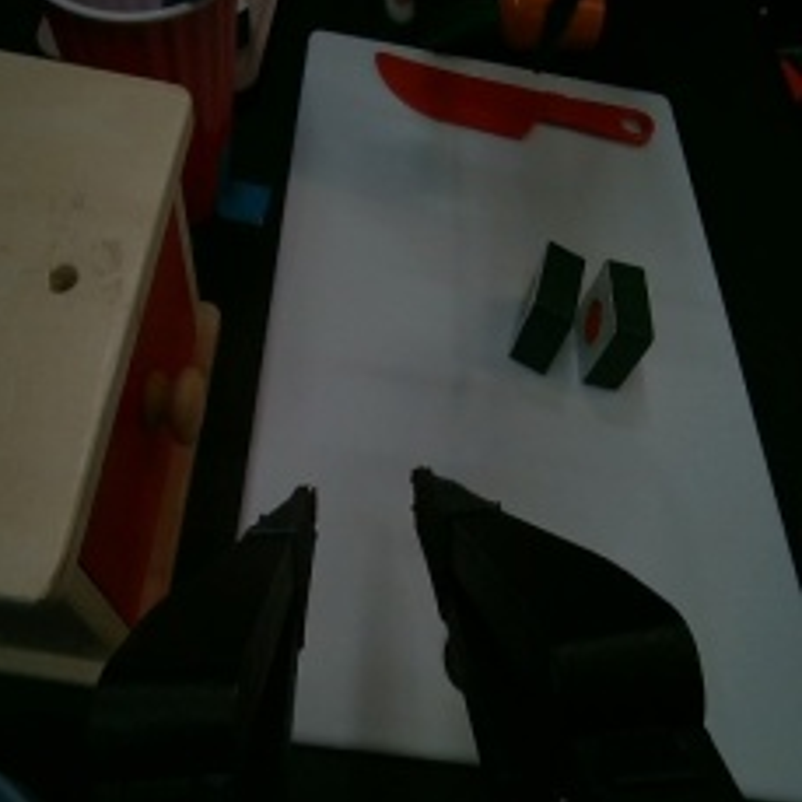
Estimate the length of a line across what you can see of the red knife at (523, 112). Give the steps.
Actual size ≈ 18.7 cm
Edge pixels: (388, 82), (644, 139)
Size in pixels = √((644 - 388)² + (139 - 82)²) = 262 px
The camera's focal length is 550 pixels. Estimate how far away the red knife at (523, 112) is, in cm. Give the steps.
Distance = focal length · actual size / size in pixels = 550 · 18.7 / 262 = 39.3 cm
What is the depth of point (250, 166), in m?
0.346
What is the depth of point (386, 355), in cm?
30.0
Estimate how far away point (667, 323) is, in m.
0.330
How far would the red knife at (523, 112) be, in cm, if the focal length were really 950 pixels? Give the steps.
Distance = focal length · actual size / size in pixels = 950 · 18.7 / 262 = 67.8 cm
